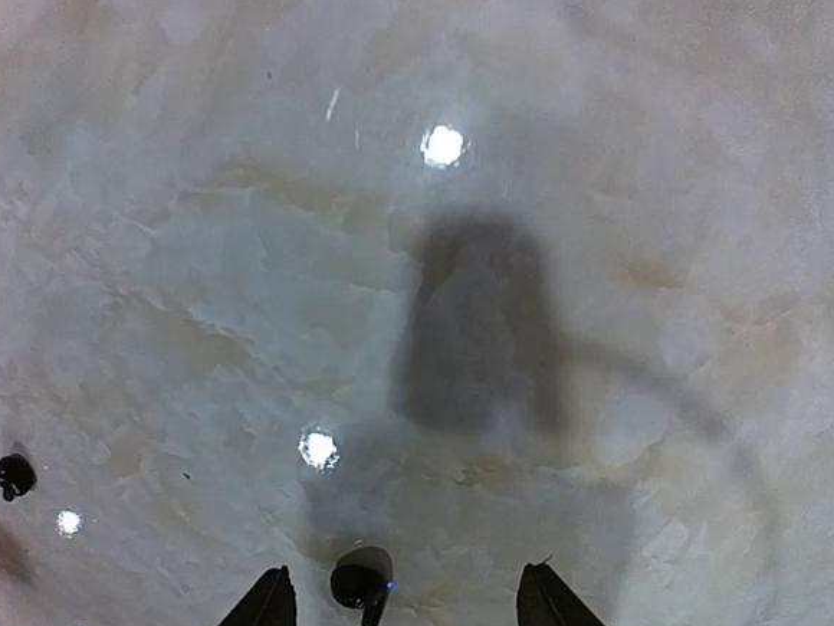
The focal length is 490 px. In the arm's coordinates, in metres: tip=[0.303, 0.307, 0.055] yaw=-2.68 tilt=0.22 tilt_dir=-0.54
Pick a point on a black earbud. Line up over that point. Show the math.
Black earbud: at (16, 477)
Where the gripper would land: (424, 475)
Gap right in the image ~ -0.173 m
Gap up in the image ~ -0.018 m
Image right, in the arm's axes = (cos(yaw), sin(yaw)) = (cos(-2.68), sin(-2.68)) = (-0.895, -0.445)
Image up, in the arm's axes = (-sin(yaw), cos(yaw)) = (0.445, -0.895)
Move = gap right * image right + gap up * image up = -0.173 * (-0.895, -0.445) + (-0.018) * (0.445, -0.895) = (0.147, 0.093) m
Goal = tip + move = (0.303, 0.307) + (0.147, 0.093) = (0.450, 0.400) m
Length of the move = sqrt(0.147**2 + 0.093**2) = 0.174 m
Lined up before the move (within 0.02 m)? 0.174 >= 0.02, so no
